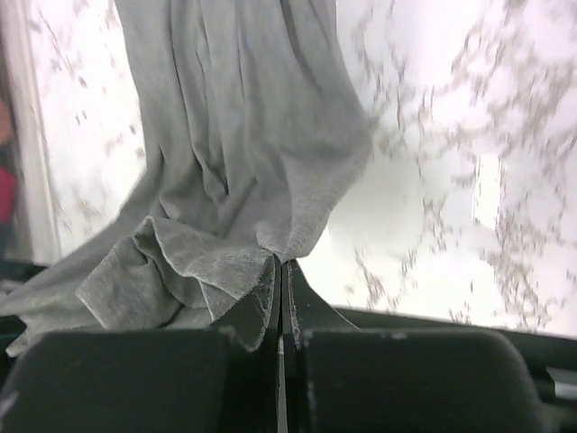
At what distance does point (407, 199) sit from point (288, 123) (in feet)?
0.358

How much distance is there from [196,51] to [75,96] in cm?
17.7

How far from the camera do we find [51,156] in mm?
416

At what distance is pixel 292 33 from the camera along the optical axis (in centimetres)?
26.3

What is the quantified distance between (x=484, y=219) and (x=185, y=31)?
0.284 meters

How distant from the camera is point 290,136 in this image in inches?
10.73

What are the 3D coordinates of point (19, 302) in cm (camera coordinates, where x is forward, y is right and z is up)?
(23.4, -17.9, -5.7)

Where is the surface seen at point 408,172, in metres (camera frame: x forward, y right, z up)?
(0.269, 0.093, 0.034)

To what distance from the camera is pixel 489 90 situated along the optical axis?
23.9cm

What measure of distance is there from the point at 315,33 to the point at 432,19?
0.082 m

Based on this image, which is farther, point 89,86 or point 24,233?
point 24,233

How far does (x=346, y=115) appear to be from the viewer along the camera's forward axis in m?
0.263

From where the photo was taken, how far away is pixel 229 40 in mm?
278

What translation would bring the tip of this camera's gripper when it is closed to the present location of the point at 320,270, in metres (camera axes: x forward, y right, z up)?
(0.164, 0.032, -0.026)

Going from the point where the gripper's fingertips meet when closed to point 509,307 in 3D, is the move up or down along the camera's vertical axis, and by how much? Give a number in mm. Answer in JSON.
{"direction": "down", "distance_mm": 46}

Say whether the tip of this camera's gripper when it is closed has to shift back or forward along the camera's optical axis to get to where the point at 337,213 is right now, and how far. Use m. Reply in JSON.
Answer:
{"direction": "forward", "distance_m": 0.148}

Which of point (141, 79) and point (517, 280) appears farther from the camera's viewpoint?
point (141, 79)

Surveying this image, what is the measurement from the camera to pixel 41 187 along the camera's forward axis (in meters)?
0.433

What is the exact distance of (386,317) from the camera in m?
0.299

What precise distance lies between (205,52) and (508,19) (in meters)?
0.223

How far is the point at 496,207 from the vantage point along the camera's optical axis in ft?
0.824

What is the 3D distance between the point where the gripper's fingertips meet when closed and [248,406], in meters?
0.099

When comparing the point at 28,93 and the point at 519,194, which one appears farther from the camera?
the point at 28,93

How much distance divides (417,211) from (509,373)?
0.255 m

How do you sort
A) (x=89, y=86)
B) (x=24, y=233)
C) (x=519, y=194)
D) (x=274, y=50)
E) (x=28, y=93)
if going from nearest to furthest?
(x=519, y=194) < (x=274, y=50) < (x=89, y=86) < (x=28, y=93) < (x=24, y=233)

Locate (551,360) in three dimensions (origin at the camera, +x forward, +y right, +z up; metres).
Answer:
(0.259, 0.196, -0.106)

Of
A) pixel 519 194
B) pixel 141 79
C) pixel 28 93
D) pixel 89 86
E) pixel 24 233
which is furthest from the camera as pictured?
pixel 24 233
